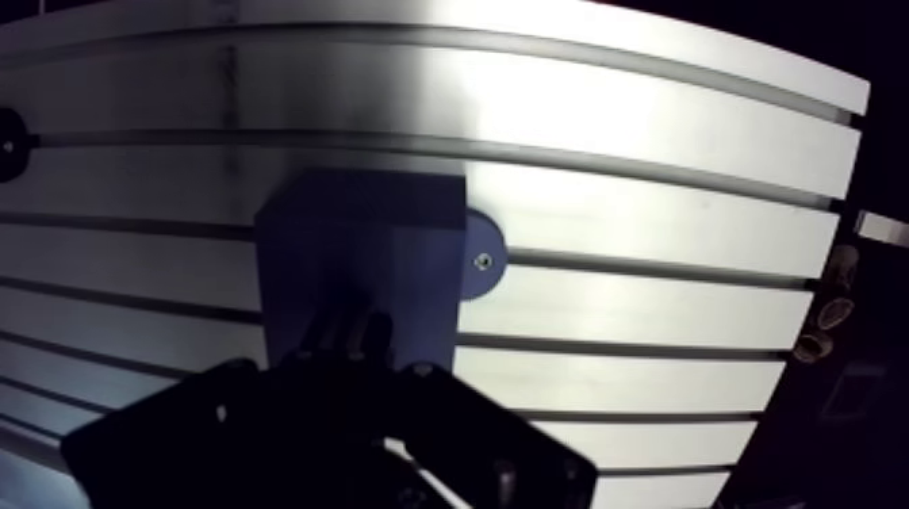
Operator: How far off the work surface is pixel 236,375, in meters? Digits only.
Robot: 0.130
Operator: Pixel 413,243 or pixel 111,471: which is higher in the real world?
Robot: pixel 111,471
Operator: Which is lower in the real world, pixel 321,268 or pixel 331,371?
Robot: pixel 321,268
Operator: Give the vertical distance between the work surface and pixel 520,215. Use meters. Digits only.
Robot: 0.000
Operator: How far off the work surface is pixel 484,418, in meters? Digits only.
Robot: 0.143
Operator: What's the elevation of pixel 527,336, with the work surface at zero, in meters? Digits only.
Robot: 0.000
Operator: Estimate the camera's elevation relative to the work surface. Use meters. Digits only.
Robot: 0.230
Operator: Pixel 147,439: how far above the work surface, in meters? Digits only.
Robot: 0.156
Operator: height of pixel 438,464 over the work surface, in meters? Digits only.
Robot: 0.139
